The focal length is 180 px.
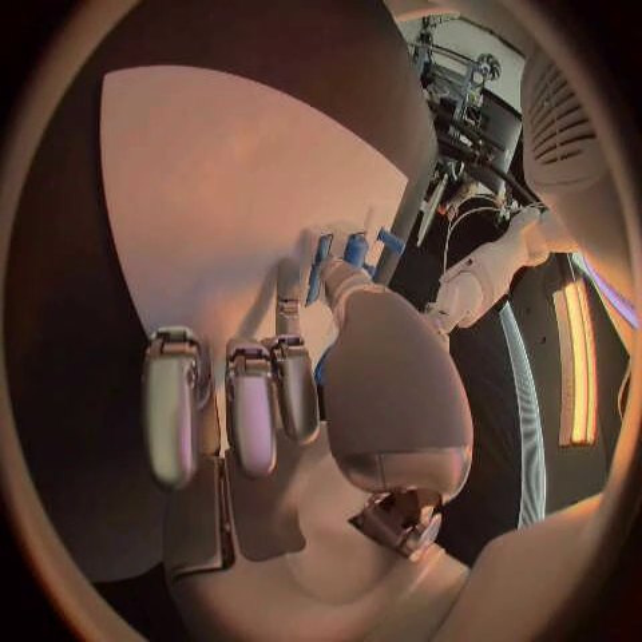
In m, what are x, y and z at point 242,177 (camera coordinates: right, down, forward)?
(-0.036, -0.055, 0.072)

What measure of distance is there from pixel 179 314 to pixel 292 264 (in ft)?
0.27

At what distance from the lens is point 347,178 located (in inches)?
5.33

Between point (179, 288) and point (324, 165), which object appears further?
point (324, 165)

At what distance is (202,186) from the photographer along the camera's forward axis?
0.197 feet

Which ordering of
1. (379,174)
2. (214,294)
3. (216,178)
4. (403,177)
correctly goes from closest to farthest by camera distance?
(216,178), (214,294), (379,174), (403,177)

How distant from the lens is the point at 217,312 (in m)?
0.10

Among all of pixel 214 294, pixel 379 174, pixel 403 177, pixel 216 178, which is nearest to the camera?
pixel 216 178

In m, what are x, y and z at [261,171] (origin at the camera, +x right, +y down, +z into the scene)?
(-0.028, -0.061, 0.078)

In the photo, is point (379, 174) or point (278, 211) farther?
point (379, 174)

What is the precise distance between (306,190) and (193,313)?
0.306 ft

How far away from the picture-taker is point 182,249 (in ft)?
0.21

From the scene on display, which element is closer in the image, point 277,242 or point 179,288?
point 179,288

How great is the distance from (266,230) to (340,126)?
82 mm

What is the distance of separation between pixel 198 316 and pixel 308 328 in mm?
144

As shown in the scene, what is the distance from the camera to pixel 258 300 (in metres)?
0.12

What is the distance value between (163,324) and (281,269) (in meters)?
0.08

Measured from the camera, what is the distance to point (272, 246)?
0.11 meters

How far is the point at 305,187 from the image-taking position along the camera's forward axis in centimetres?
10.7

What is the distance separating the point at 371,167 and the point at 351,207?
0.143ft

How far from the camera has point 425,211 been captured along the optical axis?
1343 millimetres

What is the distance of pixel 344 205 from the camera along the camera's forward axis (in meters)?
0.15

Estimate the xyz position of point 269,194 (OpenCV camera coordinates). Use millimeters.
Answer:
(-26, -56, 89)
